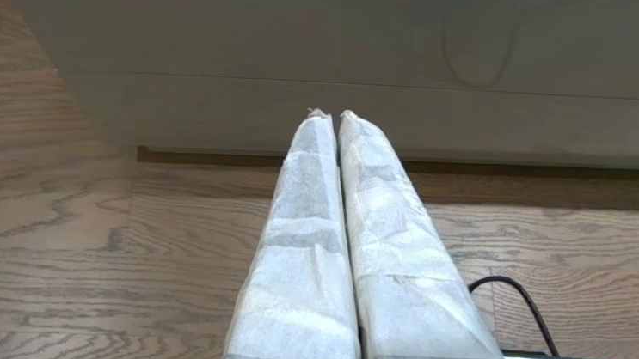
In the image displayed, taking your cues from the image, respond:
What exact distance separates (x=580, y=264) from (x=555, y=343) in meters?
0.153

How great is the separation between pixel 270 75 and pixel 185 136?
271 mm

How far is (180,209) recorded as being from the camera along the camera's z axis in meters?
0.966

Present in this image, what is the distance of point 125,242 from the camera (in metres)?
0.938

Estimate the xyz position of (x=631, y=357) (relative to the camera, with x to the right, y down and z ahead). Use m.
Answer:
(0.538, 0.308, 1.003)

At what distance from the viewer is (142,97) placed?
70.9 centimetres

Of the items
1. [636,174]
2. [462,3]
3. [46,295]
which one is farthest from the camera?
[636,174]

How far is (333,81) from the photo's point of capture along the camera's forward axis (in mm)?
665

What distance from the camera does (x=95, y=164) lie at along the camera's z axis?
38.05 inches

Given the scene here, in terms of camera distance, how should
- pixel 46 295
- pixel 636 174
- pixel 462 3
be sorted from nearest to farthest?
pixel 462 3 < pixel 46 295 < pixel 636 174

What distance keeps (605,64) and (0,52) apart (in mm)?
984

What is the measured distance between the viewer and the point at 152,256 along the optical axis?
3.076ft

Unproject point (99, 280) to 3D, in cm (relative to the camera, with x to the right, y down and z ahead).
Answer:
(-36.6, 16.8, 91.4)

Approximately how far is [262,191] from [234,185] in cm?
5.1

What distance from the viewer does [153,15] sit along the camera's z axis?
520 mm

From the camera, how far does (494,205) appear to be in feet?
3.440

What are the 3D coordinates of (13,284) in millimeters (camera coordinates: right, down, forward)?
(-502, 173, 892)

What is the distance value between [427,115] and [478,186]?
0.333m

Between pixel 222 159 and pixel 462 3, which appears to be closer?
pixel 462 3

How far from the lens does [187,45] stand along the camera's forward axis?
0.578 meters

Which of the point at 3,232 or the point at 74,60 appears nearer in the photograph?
the point at 74,60

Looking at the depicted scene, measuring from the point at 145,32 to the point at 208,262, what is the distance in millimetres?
492

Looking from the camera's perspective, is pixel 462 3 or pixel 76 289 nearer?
pixel 462 3
